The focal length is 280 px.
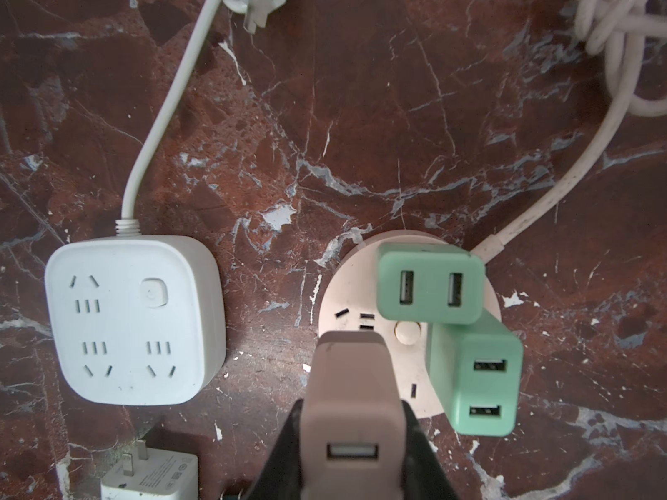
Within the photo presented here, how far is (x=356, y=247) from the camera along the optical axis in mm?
178

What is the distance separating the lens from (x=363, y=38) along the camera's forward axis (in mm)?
164

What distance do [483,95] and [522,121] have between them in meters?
0.027

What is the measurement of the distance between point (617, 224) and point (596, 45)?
0.093 meters

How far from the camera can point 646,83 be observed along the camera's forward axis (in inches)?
5.80

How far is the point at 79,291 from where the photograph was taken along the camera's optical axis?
0.177 m

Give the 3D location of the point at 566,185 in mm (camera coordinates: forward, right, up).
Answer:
(143, 124, 32)

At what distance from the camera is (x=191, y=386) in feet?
0.577

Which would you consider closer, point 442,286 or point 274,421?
point 442,286

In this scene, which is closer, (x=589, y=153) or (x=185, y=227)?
(x=589, y=153)

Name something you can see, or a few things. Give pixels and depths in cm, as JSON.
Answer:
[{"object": "round pink socket strip", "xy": [344, 298], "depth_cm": 15.7}, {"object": "beige-pink USB plug", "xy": [350, 402], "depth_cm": 6.8}, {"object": "white square socket strip", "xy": [131, 320], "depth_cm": 17.5}]

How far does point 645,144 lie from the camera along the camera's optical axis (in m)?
0.151

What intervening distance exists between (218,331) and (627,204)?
26.0 centimetres

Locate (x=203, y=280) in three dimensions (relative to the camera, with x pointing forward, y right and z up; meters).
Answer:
(0.174, -0.078, -0.017)

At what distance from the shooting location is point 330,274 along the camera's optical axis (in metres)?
0.186

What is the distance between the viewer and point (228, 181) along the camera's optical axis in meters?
0.187

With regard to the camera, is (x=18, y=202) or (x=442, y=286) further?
(x=18, y=202)

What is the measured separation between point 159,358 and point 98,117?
0.151m
